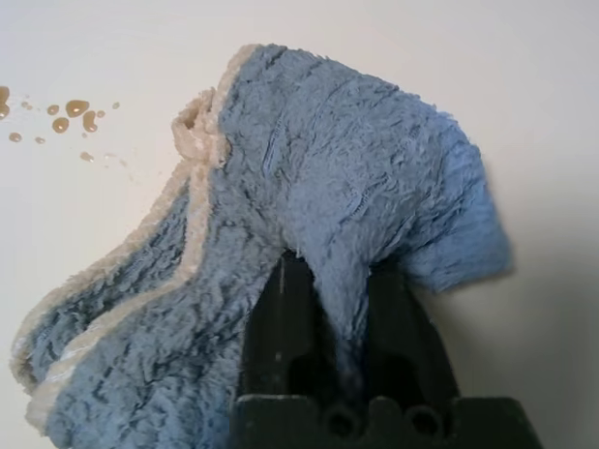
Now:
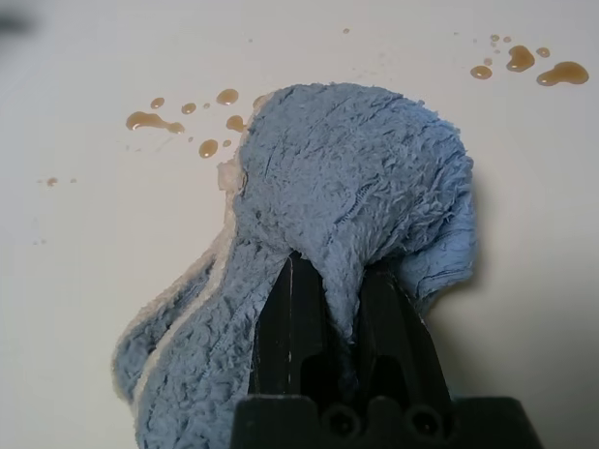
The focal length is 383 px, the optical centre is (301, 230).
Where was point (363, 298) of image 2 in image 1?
on the gripper
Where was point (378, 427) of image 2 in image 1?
on the gripper
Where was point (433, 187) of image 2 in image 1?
moved
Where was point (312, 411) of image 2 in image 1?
on the gripper
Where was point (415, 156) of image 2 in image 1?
moved
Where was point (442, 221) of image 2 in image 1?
moved
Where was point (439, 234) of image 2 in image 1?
moved
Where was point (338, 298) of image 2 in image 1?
moved
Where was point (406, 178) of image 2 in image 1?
moved
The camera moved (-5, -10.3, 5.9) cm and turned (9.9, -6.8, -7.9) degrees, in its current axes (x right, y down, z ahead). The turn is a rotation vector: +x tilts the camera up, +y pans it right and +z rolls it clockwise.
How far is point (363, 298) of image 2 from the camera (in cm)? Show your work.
In image 1: it moves with the camera, so can't triangulate
Estimated depth ≈ 9.4 cm
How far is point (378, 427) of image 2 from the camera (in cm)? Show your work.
In image 1: it moves with the camera, so can't triangulate
Estimated depth ≈ 6.1 cm
